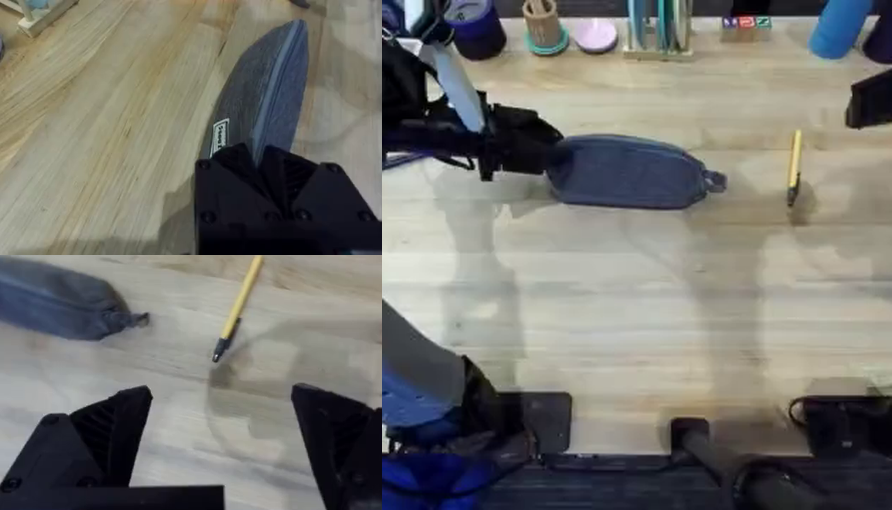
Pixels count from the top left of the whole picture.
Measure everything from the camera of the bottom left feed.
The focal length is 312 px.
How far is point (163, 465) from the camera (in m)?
0.421
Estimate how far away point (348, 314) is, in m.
0.379
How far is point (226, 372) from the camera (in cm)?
40.2
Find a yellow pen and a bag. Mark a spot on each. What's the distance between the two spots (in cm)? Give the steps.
Yellow pen: pixel (238, 307), depth: about 38.7 cm
Bag: pixel (37, 295), depth: about 34.2 cm
Difference across the image: about 22.4 cm
Depth difference = 38.7 - 34.2 = 4.5 cm
Distance = sqrt(difference across the image^2 + depth difference^2) = sqrt(22.4^2 + 4.5^2) = 22.8 cm
